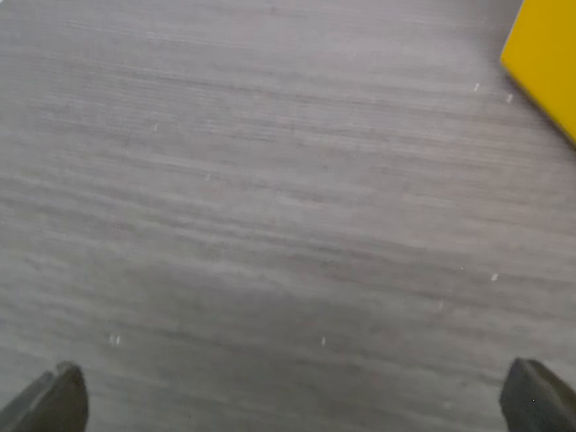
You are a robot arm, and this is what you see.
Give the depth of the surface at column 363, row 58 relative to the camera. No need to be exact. 22 cm.
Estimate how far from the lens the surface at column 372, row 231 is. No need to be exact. 18 cm.
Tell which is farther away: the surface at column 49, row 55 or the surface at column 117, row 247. The surface at column 49, row 55.
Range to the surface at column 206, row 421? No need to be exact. 15 cm.
